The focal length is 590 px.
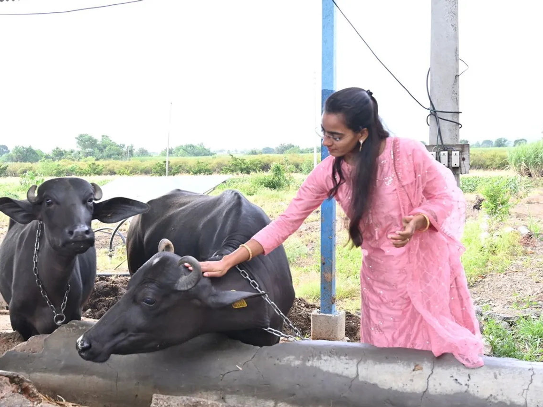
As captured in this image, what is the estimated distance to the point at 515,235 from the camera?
30.0ft

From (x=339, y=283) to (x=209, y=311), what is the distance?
16.3 ft

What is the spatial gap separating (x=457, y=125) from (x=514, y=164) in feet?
49.1

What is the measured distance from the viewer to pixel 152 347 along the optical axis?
9.73 ft

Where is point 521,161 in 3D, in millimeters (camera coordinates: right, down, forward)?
(7420, -1239, 17598)

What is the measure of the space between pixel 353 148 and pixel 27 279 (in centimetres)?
243

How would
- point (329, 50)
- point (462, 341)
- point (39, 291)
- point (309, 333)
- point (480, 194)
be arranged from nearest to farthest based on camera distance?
point (462, 341) → point (39, 291) → point (329, 50) → point (309, 333) → point (480, 194)

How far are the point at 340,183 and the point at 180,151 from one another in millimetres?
41432

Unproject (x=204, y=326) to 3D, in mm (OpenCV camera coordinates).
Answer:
(-345, 635, 3066)

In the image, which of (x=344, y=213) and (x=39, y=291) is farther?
(x=39, y=291)

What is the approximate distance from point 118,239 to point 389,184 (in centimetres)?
1112

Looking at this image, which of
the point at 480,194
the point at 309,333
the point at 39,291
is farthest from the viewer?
the point at 480,194

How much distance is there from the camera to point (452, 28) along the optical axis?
13.8ft

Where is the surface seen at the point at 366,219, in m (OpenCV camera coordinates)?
(0.49, 0.08, 3.05)

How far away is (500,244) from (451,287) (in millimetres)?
6067

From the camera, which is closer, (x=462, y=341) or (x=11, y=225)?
(x=462, y=341)

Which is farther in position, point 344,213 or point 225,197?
point 225,197

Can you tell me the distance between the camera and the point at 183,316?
2968 millimetres

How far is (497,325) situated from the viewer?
484cm

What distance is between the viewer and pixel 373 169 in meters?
2.94

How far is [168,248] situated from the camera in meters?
3.35

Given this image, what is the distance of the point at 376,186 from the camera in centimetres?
298

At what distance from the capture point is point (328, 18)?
15.4 feet
